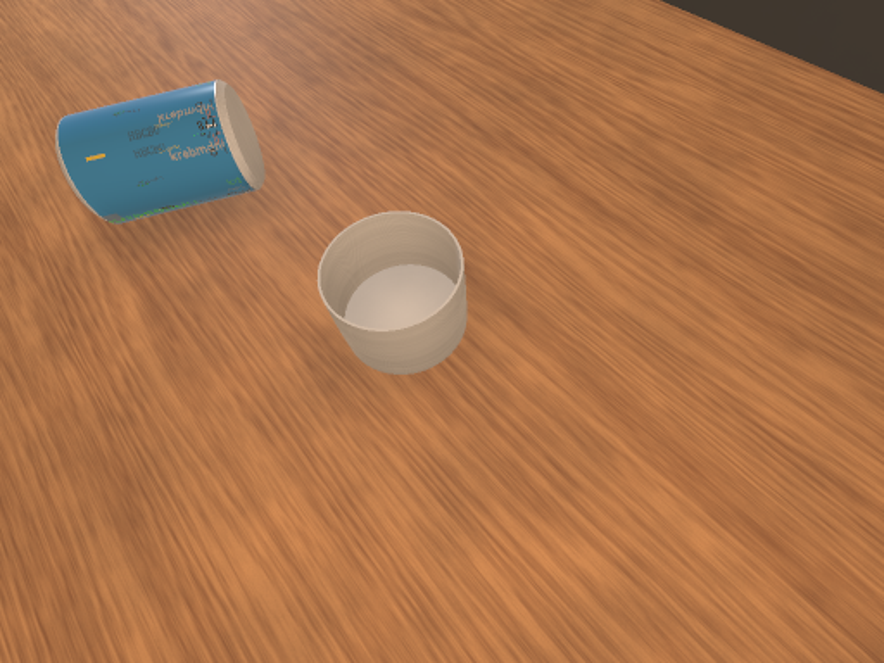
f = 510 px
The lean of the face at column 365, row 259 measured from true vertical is 1°.
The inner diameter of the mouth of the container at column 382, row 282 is 0.075 m.
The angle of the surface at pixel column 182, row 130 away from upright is 53°.
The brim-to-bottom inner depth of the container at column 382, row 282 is 0.047 m.
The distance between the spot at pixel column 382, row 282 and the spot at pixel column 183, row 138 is 0.155 m.
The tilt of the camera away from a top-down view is 30°.
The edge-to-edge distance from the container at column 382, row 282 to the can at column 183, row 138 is 0.107 m.
